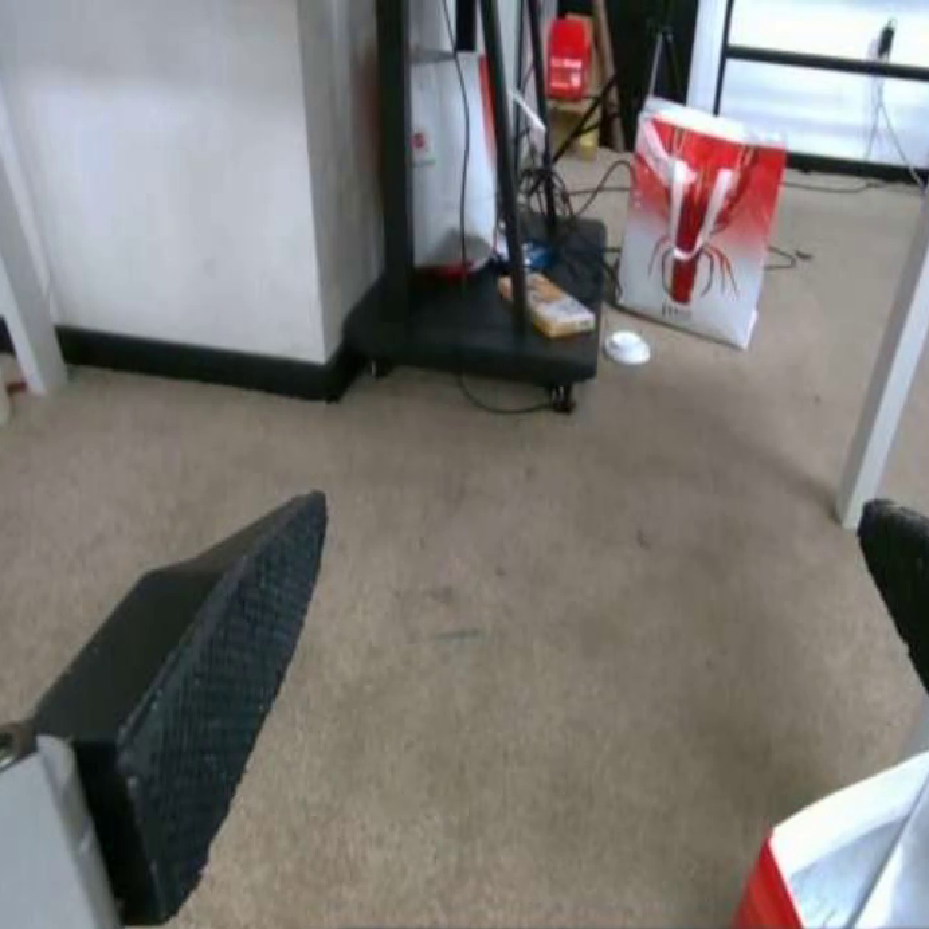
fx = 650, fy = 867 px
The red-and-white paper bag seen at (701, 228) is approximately 0.28 m in width.
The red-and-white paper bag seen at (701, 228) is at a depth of 1.27 m.
